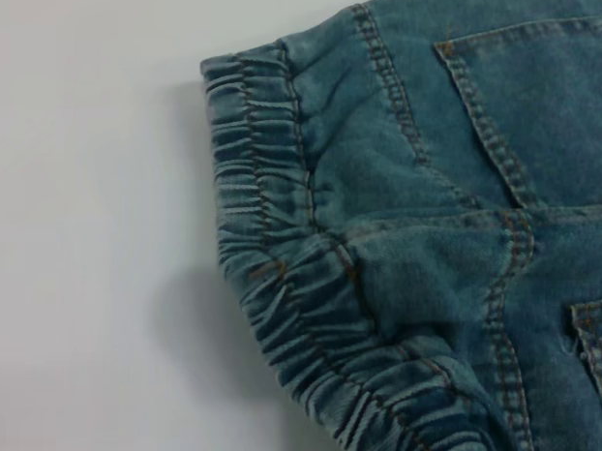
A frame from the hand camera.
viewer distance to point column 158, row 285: 26.3 centimetres
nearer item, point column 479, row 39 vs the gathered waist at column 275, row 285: the gathered waist at column 275, row 285
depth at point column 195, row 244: 27.4 centimetres
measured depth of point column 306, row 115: 29.8 centimetres
